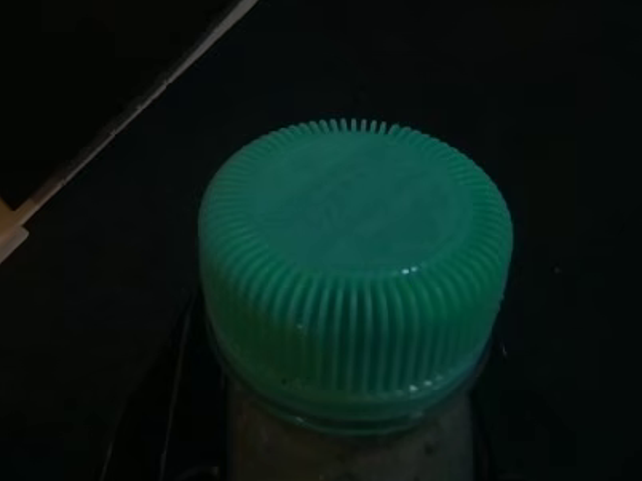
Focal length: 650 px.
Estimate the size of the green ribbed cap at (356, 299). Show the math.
True size ≈ 3.5 cm
Edge pixels: (356, 122), (356, 430)
Apparent size = 430 − 122 = 308 px
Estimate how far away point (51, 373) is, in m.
0.526
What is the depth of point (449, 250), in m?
0.064
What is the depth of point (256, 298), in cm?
6.2
